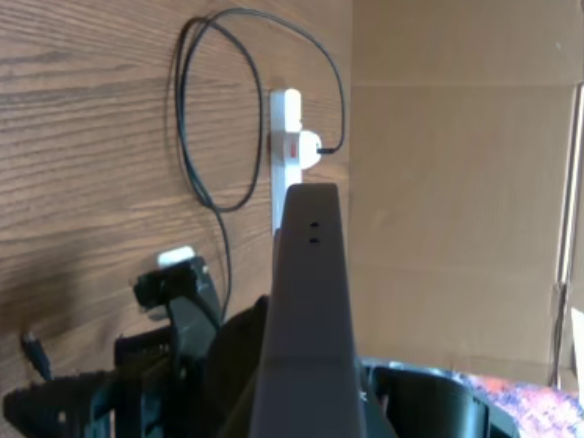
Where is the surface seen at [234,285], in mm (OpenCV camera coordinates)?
(-70, 82, 632)

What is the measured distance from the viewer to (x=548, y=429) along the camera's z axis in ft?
3.302

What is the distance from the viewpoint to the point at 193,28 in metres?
0.513

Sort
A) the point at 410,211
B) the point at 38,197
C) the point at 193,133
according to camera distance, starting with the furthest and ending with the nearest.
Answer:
the point at 410,211
the point at 193,133
the point at 38,197

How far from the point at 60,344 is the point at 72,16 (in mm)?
240

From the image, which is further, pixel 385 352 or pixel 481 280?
pixel 385 352

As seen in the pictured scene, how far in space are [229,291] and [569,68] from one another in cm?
73.3

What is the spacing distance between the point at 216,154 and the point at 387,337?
2.266 feet

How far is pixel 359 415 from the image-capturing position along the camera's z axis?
0.068 meters

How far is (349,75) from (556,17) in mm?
394

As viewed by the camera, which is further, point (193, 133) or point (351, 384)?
point (193, 133)

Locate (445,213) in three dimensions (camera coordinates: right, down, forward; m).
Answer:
(0.311, -0.011, 1.016)

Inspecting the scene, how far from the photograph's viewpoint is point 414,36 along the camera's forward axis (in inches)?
38.81

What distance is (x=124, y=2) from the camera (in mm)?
417

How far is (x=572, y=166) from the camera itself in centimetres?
91.3

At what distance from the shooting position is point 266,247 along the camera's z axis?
0.720 metres

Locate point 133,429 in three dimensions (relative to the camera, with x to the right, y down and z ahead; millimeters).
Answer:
(-89, 119, 294)

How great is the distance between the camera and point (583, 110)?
0.892 meters

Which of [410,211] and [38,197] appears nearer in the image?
[38,197]

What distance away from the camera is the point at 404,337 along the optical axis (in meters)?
1.090

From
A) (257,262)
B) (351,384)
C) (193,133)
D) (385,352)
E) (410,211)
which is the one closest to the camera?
(351,384)

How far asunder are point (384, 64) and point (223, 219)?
1.937 feet

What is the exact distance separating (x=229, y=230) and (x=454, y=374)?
2.263 ft
